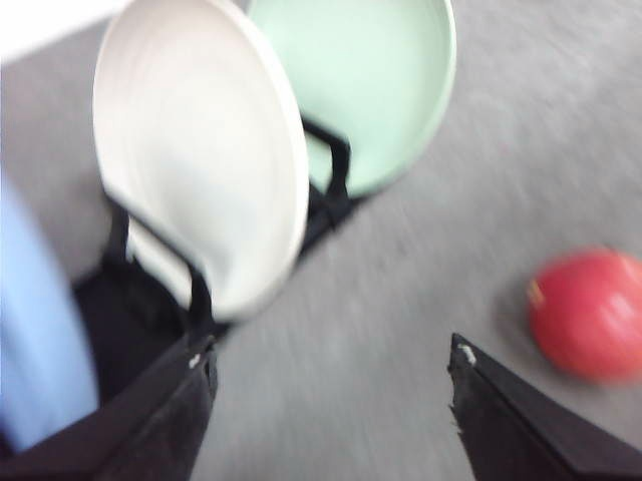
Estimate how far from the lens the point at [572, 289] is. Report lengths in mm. Looks like 302 millimeters.
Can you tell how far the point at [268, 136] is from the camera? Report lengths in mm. Roughly 273 millimeters from the viewpoint.
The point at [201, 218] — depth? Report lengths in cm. It's 32.1 centimeters away.
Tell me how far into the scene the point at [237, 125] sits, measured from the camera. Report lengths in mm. Maybe 288 millimeters.
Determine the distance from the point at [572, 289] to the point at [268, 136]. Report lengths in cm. My estimate is 22.0 centimeters.
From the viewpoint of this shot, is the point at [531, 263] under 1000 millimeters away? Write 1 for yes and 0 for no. 1
